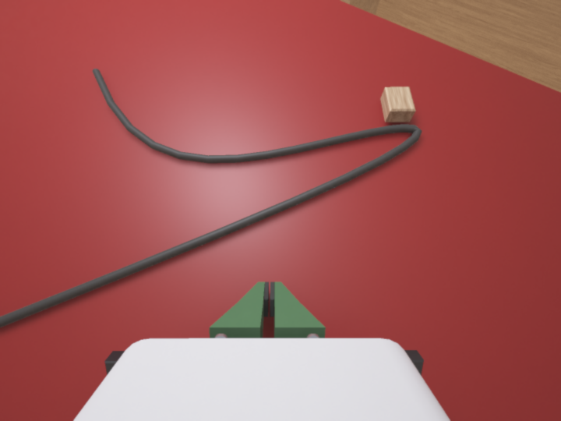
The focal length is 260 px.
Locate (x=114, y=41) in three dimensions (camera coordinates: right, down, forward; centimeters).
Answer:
(-17.5, -17.9, 27.1)

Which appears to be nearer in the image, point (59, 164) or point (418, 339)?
point (418, 339)

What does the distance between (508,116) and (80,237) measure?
345 mm

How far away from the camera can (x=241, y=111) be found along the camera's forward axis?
0.225 metres

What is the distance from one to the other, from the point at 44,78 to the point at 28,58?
0.135ft

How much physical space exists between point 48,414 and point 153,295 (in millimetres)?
76

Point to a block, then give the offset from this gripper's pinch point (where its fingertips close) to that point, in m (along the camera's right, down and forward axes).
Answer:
(397, 104), offset (0.100, -0.132, 0.047)

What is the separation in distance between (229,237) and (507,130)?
236 mm

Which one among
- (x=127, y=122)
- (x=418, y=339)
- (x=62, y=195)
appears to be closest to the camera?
(x=418, y=339)

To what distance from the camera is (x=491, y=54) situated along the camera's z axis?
5.059ft

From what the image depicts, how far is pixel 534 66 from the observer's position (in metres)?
1.489

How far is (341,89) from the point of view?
232 millimetres

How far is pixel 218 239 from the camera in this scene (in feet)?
0.578

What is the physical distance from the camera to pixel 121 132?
219 mm

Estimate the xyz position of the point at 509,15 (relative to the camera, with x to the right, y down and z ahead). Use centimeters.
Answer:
(151.4, -129.2, 169.6)

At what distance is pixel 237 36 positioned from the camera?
269 millimetres

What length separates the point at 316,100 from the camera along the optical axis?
8.93 inches

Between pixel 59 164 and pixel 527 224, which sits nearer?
pixel 527 224
